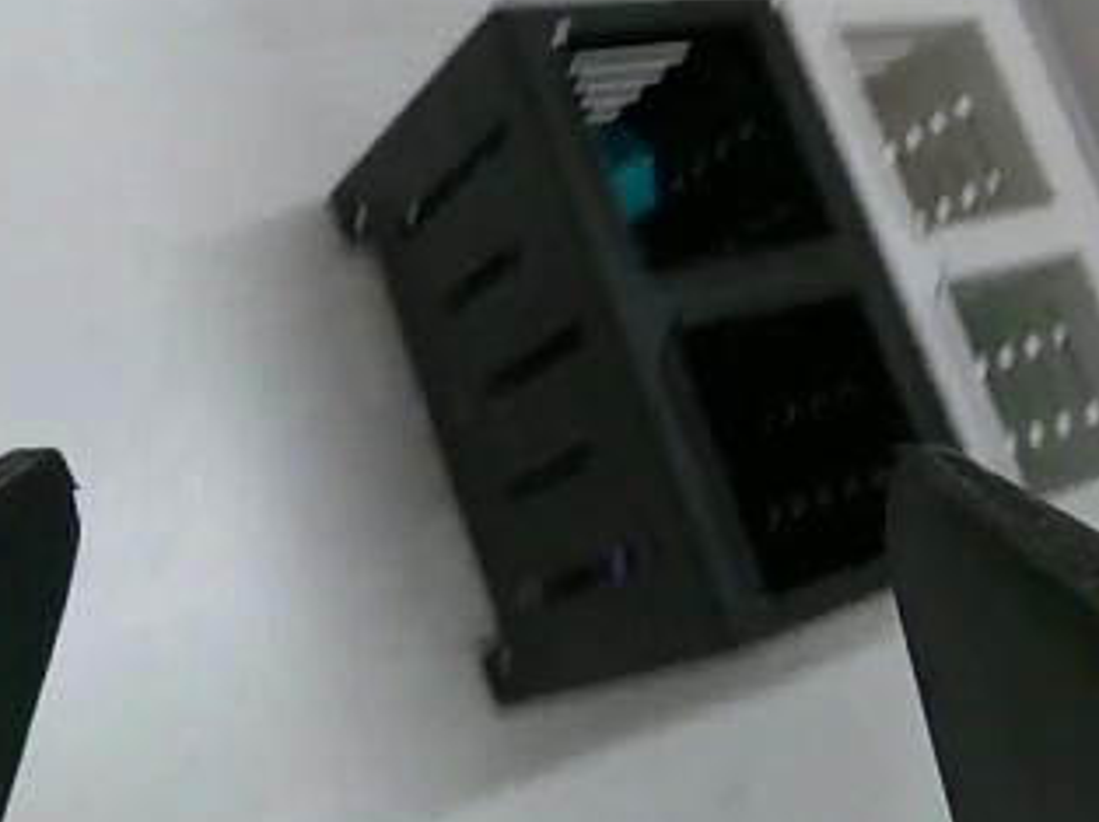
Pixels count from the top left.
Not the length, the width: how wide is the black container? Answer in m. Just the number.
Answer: 0.148
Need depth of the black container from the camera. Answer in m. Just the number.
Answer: 0.368
